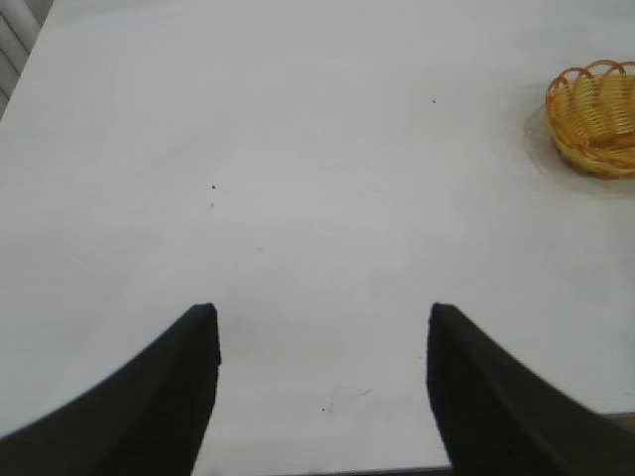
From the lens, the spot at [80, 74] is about 503 millimetres away.
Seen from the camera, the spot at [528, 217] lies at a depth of 409 millimetres.
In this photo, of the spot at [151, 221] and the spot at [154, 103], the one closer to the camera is the spot at [151, 221].
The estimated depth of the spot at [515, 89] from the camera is 491 millimetres.
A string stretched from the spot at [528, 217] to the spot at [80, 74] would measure 433 millimetres.
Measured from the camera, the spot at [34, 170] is 435 millimetres away.
